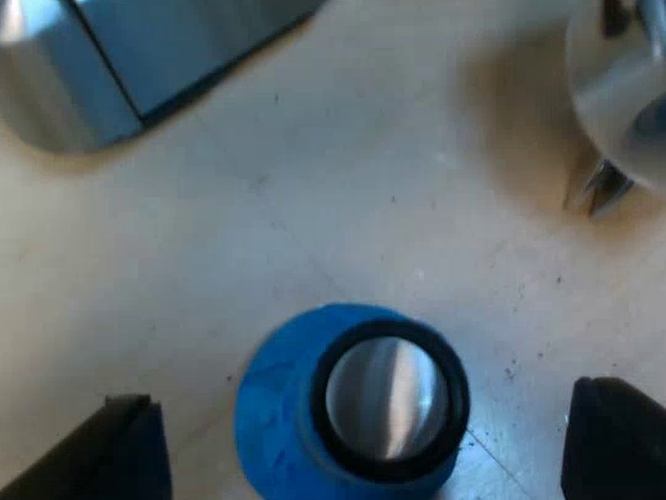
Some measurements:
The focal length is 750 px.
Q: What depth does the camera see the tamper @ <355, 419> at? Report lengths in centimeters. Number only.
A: 10.7
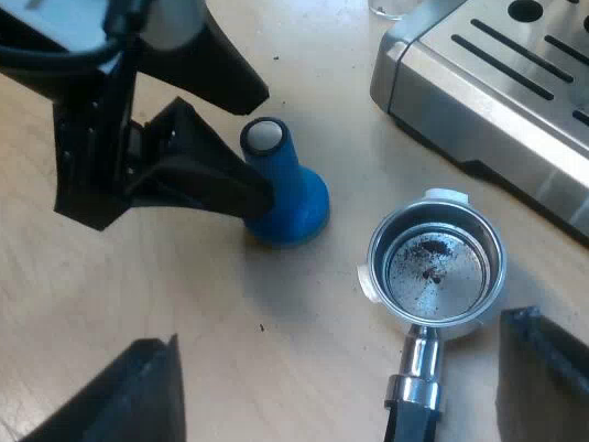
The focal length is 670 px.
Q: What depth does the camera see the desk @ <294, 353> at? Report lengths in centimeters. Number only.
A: 34.4
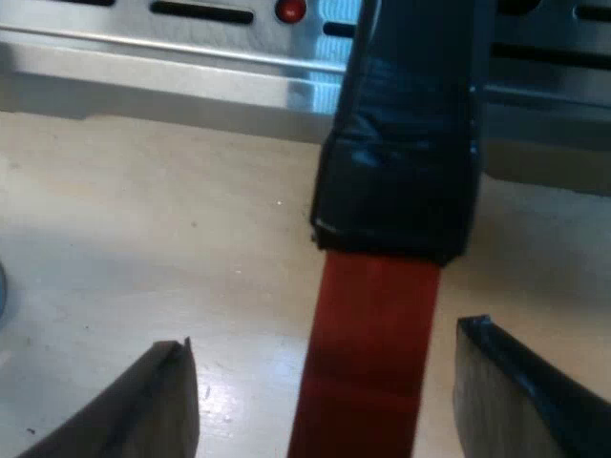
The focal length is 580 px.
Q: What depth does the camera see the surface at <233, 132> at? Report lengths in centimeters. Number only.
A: 23.6
